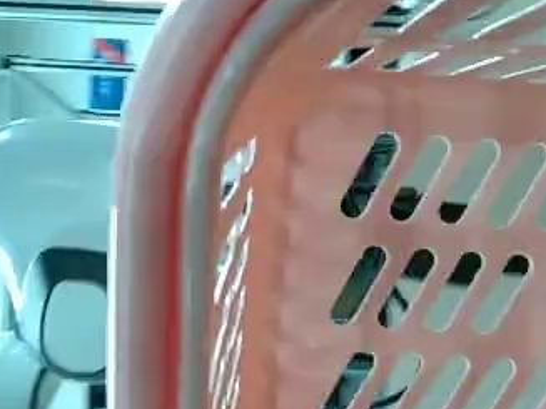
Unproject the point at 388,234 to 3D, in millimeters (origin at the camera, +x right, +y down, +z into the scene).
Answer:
(44, 12, 250)

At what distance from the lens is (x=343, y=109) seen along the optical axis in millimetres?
242

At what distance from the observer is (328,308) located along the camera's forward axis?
25.3 cm

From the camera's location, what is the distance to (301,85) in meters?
0.234

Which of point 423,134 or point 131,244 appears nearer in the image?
point 131,244

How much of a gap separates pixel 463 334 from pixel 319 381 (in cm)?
6.0

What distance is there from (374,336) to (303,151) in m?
0.078

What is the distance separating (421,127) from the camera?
24.5 centimetres

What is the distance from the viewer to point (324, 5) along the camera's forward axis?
3.69 inches

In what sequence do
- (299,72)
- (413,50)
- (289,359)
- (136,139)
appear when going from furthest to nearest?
(289,359) > (299,72) > (413,50) > (136,139)

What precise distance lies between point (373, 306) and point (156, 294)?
172 mm

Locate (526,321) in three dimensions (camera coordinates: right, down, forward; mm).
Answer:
(100, 46, 256)

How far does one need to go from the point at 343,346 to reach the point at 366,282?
2.7cm

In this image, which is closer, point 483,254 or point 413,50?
point 413,50

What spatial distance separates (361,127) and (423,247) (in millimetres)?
52

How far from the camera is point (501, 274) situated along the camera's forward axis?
0.832 feet

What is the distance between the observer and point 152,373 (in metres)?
0.096

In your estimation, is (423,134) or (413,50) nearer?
(413,50)

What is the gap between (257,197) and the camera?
0.802 ft

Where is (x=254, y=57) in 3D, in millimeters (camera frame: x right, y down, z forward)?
(-3, -21, 92)

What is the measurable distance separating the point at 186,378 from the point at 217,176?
1.23 inches

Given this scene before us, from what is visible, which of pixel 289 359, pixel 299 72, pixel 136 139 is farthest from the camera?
pixel 289 359

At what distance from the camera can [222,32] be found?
0.297ft
